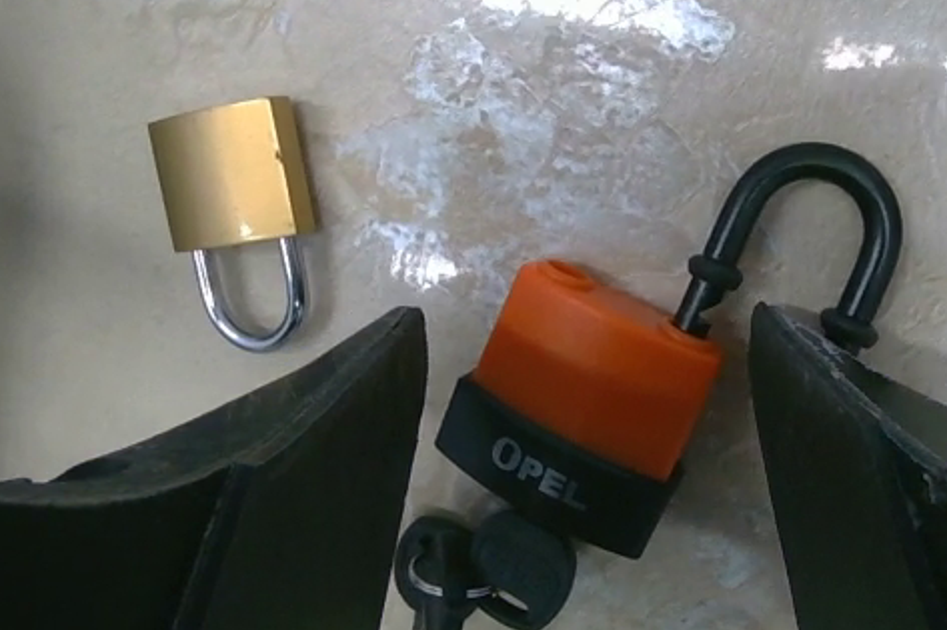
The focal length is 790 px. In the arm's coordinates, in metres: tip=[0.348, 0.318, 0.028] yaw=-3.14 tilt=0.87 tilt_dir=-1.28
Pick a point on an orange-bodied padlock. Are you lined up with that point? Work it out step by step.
Orange-bodied padlock: at (597, 349)
Going straight down, the gripper lands at: (585, 324)
Gap right in the image ~ 0.006 m
Gap up in the image ~ -0.003 m
Image right, in the arm's axes = (cos(yaw), sin(yaw)) = (cos(-3.14), sin(-3.14)) = (-1.000, -0.002)
Image up, in the arm's axes = (-sin(yaw), cos(yaw)) = (0.002, -1.000)
Move = gap right * image right + gap up * image up = 0.006 * (-1.000, -0.002) + (-0.003) * (0.002, -1.000) = (-0.006, 0.003) m
New position = tip + move = (0.348, 0.318) + (-0.006, 0.003) = (0.342, 0.321) m
Distance to move = sqrt((-0.006)**2 + 0.003**2) = 0.007 m
Lined up (within 0.02 m)? 0.007 < 0.02, so yes
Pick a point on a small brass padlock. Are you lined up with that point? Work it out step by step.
Small brass padlock: at (237, 175)
Going straight down, the gripper lands at: (585, 324)
Gap right in the image ~ -0.080 m
Gap up in the image ~ 0.029 m
Image right, in the arm's axes = (cos(yaw), sin(yaw)) = (cos(-3.14), sin(-3.14)) = (-1.000, -0.002)
Image up, in the arm's axes = (-sin(yaw), cos(yaw)) = (0.002, -1.000)
Move = gap right * image right + gap up * image up = -0.080 * (-1.000, -0.002) + 0.029 * (0.002, -1.000) = (0.080, -0.029) m
New position = tip + move = (0.348, 0.318) + (0.080, -0.029) = (0.428, 0.289) m
Distance to move = sqrt(0.080**2 + (-0.029)**2) = 0.085 m
Lined up (within 0.02 m)? 0.085 >= 0.02, so no
